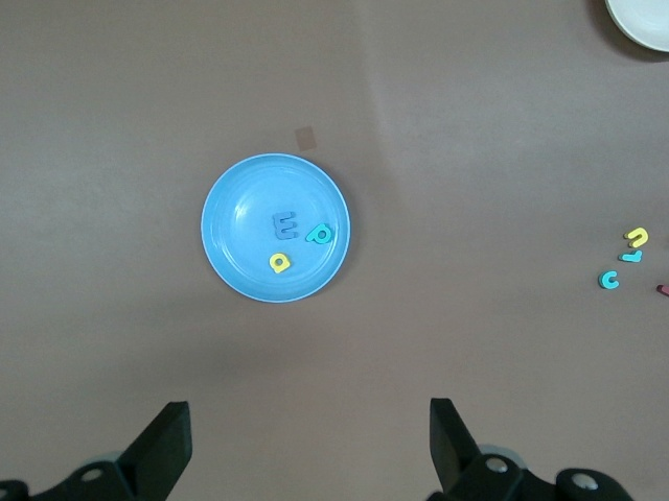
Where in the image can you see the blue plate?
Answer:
246,209
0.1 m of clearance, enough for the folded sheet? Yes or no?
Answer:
not in frame
